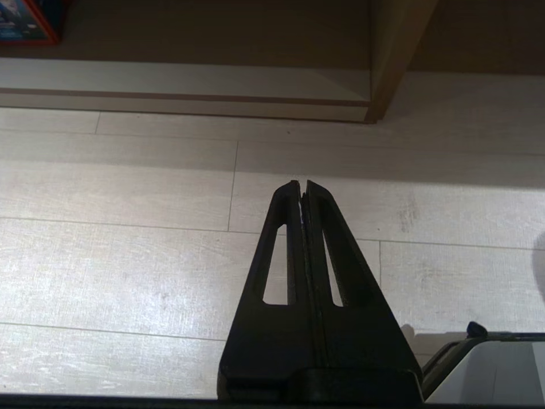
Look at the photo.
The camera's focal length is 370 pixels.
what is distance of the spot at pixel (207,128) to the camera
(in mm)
783

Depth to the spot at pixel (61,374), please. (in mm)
630

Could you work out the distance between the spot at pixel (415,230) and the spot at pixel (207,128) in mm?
463

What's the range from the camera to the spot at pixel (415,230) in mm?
704

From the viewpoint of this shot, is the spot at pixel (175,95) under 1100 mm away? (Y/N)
Y

